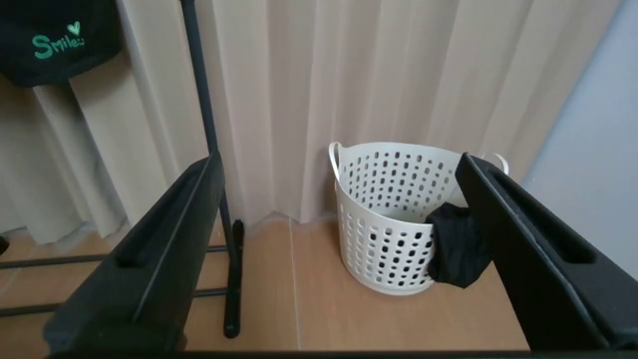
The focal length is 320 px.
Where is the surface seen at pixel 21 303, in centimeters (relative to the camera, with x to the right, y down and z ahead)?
(-83.1, 34.8, 90.7)

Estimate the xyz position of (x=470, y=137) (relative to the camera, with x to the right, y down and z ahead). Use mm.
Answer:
(478, -133, 1035)

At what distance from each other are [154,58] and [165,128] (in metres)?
0.180

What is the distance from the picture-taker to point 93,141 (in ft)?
2.980

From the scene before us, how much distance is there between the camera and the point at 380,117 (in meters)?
0.985

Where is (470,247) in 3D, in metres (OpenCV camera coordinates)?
(0.353, 0.160, 0.764)

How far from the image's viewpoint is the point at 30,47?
1.910 feet

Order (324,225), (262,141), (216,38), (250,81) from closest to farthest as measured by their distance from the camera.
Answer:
1. (216,38)
2. (250,81)
3. (262,141)
4. (324,225)

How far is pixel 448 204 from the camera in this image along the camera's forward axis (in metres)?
0.847

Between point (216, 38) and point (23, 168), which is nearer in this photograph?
point (216, 38)

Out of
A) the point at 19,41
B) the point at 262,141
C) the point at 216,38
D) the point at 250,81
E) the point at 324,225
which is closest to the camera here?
the point at 19,41

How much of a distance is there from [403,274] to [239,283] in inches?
18.54

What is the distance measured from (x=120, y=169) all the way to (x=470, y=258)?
97.5cm

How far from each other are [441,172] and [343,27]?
534 millimetres

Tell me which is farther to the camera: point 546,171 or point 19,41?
point 546,171

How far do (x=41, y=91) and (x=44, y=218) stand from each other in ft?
1.471

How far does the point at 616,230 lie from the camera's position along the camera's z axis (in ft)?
2.798

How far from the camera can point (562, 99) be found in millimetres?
974

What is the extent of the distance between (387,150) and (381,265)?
0.378 metres

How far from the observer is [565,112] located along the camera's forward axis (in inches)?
39.08

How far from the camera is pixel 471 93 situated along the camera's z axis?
945 millimetres

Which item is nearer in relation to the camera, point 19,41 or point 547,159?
point 19,41

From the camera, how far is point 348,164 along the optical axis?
3.318ft
